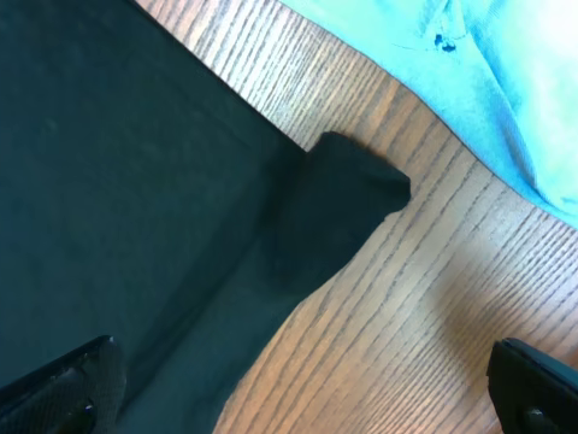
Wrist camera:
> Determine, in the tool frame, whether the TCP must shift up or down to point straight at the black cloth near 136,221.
down
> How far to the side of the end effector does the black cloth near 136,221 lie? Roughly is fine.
10 cm to the left
